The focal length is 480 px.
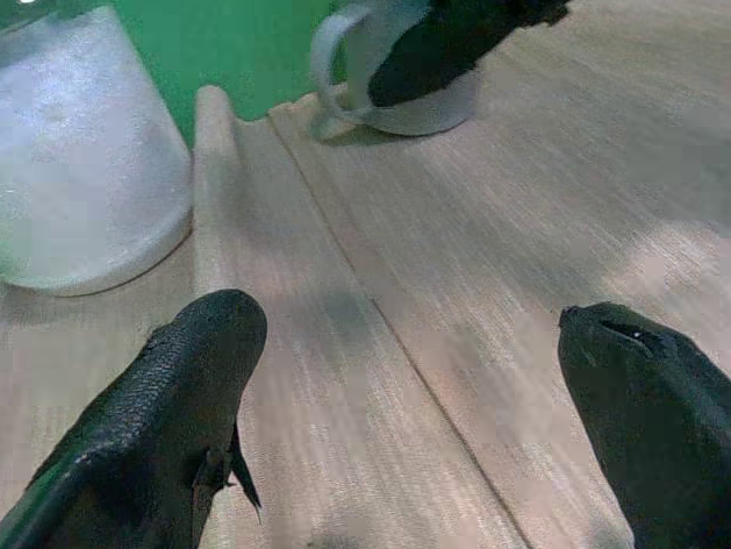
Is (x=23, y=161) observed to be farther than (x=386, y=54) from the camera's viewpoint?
No

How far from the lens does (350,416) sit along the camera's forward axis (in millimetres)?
176

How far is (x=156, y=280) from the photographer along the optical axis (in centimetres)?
24.0

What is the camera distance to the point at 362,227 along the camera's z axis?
24.2cm

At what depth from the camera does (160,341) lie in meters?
0.075

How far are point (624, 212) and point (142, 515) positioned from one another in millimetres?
225

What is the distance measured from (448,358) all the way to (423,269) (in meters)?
0.048

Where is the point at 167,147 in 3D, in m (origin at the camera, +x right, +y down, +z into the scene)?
(-0.100, -0.064, 0.239)

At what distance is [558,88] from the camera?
29.6 centimetres

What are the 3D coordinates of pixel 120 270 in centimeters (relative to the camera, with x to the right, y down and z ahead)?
(-11.9, -0.2, 23.1)

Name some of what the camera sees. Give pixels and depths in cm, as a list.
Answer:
- cloth [221,171]: 25.5 cm
- jar [76,147]: 19.6 cm
- mug [425,114]: 26.1 cm

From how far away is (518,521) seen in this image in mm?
144

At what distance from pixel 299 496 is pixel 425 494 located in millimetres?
42

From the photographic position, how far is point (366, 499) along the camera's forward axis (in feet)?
0.512

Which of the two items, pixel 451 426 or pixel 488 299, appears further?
pixel 488 299

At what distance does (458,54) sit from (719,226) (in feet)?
0.444

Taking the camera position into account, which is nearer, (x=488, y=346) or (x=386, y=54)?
(x=488, y=346)

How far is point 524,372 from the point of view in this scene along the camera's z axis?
17.6 cm
